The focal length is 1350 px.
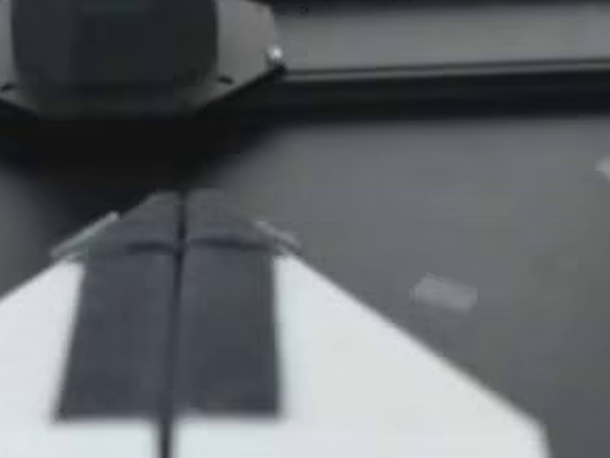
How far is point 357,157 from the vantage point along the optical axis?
794 millimetres

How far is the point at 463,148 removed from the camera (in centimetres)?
80.5

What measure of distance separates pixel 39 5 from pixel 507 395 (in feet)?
1.26

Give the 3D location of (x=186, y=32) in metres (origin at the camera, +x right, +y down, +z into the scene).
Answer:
(-0.072, -0.120, 0.817)

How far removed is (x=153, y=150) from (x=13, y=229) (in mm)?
115

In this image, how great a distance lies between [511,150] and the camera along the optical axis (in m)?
0.80

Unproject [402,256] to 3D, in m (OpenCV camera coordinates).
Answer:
(0.049, 0.014, 0.699)

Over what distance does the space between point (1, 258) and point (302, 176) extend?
18.3 cm

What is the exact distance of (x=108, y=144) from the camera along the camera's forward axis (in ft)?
2.63

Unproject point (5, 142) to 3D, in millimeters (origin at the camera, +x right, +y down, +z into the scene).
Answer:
(-181, -53, 804)

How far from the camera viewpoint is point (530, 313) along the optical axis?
655mm

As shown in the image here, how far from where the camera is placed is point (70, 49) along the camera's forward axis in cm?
80.3

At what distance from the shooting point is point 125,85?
0.81 m

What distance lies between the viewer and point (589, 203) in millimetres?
752

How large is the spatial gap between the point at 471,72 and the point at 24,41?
280mm

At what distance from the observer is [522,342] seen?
634 mm

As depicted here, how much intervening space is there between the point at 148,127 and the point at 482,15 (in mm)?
309

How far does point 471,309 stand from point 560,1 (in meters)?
0.43
